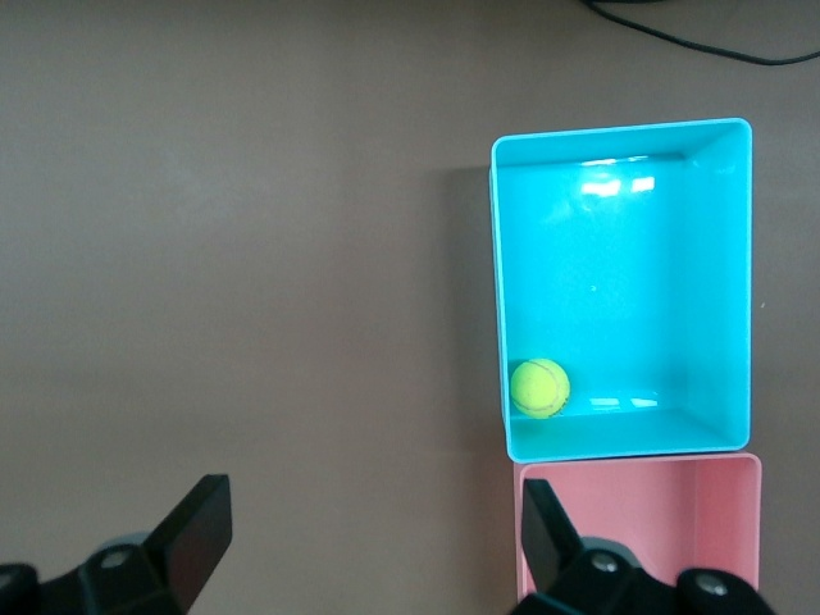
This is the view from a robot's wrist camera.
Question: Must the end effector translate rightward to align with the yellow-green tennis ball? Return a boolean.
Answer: True

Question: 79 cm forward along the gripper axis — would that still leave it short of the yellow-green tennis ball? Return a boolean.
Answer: False

